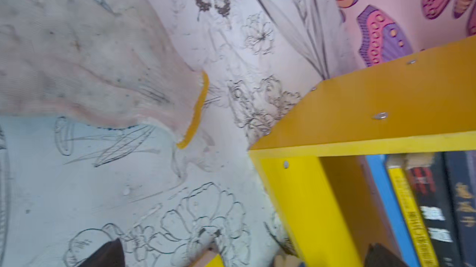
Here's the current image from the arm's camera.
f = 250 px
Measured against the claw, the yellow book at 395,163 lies right.
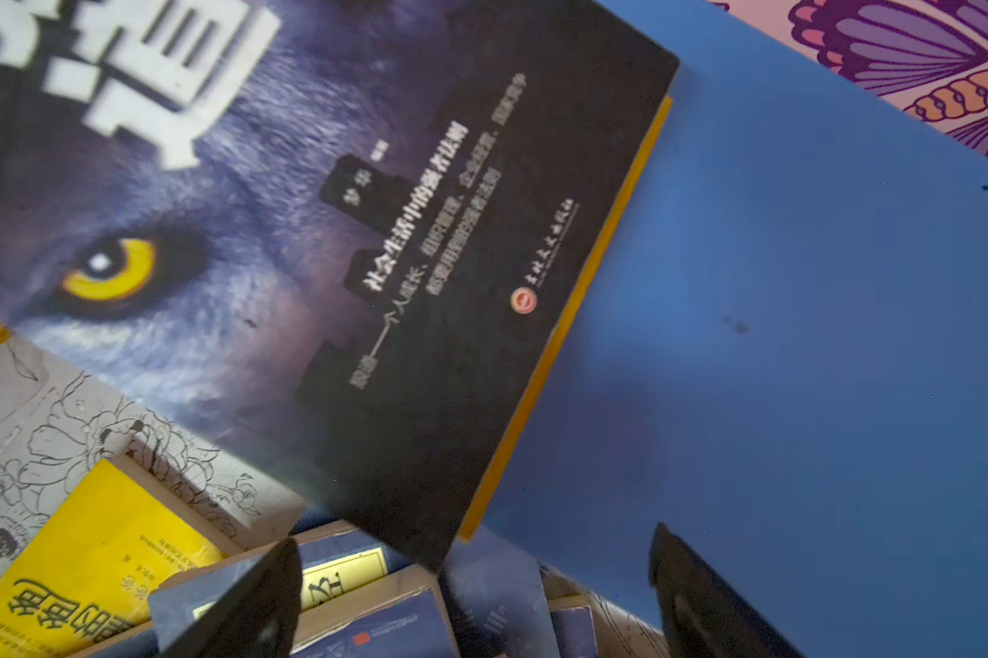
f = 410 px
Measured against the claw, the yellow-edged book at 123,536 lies left.
